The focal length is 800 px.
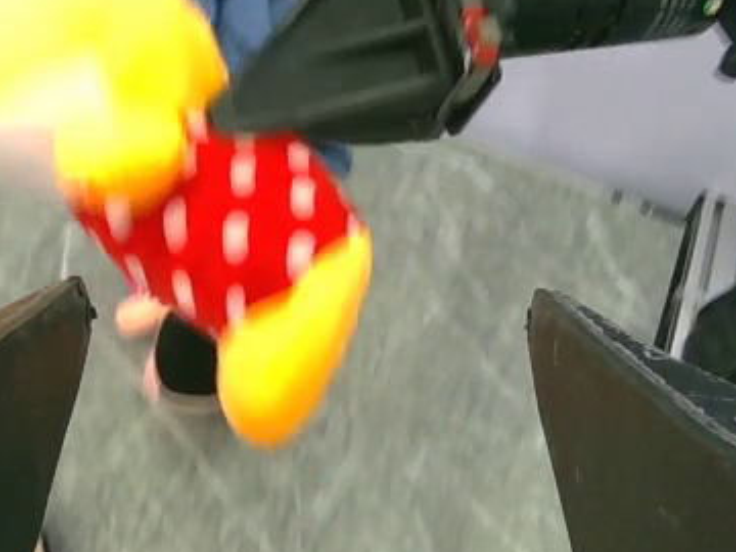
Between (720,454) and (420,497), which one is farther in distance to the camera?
(420,497)

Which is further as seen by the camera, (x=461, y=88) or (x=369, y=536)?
(x=369, y=536)

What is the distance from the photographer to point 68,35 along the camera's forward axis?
226 mm

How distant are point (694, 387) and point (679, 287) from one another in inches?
26.32

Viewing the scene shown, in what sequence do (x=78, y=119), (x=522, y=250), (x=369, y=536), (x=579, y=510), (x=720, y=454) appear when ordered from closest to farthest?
(x=720, y=454)
(x=579, y=510)
(x=78, y=119)
(x=369, y=536)
(x=522, y=250)

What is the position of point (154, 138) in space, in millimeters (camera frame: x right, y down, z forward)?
(-63, -40, 230)

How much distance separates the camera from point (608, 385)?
11.0cm

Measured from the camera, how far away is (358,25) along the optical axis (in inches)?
10.76

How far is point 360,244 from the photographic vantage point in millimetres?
247

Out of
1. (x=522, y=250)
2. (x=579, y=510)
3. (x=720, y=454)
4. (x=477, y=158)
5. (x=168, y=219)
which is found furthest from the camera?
(x=477, y=158)

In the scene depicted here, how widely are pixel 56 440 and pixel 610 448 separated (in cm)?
8.9

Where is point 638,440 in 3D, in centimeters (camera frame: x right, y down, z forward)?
(3.2, 2.0, 9.9)

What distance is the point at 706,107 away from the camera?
0.75 m

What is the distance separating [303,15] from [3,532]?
0.670 feet

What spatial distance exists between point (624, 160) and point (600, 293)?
191 mm

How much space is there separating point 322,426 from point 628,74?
0.45 meters

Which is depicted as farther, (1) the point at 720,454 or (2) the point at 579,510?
(2) the point at 579,510

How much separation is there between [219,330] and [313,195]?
5.0 centimetres

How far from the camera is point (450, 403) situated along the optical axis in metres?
0.61

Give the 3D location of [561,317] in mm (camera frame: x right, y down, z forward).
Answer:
(32, 7, 134)

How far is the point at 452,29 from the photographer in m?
0.26

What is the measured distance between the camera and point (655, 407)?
94 mm

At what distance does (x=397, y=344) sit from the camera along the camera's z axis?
64.1 cm
